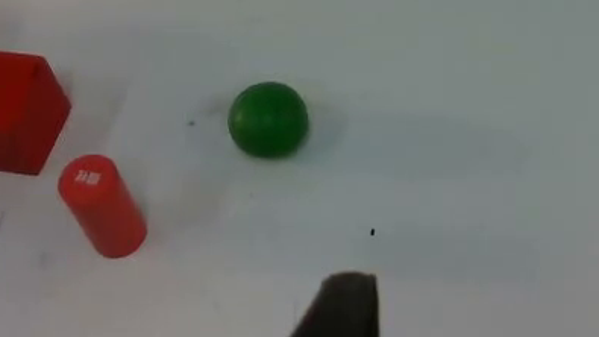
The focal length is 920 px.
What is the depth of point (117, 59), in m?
0.587
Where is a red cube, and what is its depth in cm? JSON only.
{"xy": [2, 107], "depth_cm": 50.2}
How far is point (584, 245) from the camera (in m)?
0.498
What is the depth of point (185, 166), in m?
0.536
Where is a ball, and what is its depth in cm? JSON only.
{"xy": [269, 122], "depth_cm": 51.0}
